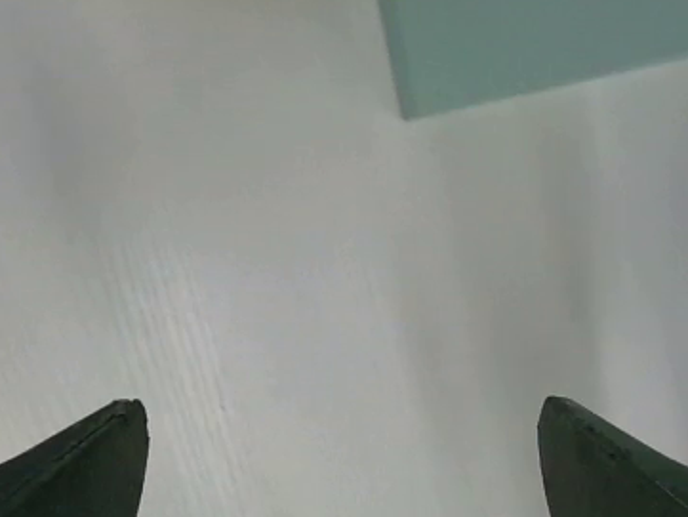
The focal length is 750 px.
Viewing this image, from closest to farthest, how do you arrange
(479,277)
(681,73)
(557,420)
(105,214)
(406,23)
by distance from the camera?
(557,420) → (105,214) → (406,23) → (479,277) → (681,73)

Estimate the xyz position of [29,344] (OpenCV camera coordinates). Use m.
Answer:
(-0.131, 0.036, 0.305)

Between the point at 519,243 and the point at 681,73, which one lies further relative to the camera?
the point at 681,73

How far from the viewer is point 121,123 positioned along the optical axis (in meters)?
0.33

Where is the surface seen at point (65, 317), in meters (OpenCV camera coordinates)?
(-0.118, 0.025, 0.314)

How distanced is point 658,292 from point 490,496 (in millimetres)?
215

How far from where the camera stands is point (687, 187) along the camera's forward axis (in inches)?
22.93

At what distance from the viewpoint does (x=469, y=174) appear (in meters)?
0.45

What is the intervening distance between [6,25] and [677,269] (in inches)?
19.22

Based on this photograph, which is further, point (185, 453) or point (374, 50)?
point (374, 50)

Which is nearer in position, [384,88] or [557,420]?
[557,420]

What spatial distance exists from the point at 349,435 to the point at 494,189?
6.90 inches

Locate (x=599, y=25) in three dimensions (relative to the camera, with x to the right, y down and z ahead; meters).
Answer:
(0.105, -0.095, 0.314)

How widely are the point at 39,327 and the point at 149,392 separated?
57mm

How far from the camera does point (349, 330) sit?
0.40m

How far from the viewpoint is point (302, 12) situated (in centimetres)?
38.2

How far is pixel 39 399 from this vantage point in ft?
1.01

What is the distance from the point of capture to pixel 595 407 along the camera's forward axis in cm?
52.0

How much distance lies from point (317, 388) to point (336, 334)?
30mm

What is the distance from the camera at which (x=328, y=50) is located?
391 mm

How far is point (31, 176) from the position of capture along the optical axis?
0.31 metres

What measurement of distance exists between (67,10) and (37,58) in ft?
0.08

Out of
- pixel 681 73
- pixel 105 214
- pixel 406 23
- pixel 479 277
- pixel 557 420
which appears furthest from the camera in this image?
pixel 681 73
